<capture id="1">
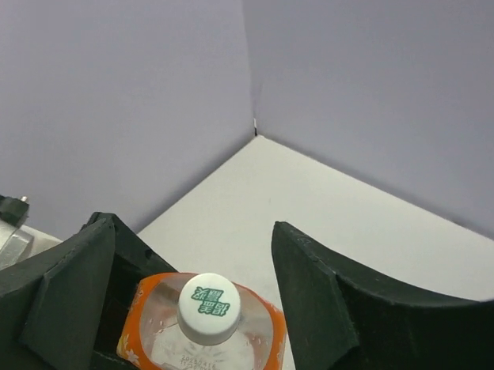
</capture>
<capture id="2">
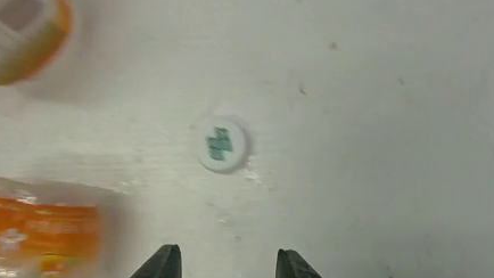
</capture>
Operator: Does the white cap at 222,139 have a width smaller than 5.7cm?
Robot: yes
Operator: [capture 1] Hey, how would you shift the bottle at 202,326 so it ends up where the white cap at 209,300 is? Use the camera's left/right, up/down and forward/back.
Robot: right: 0.3cm, up: 1.0cm, forward: 0.6cm
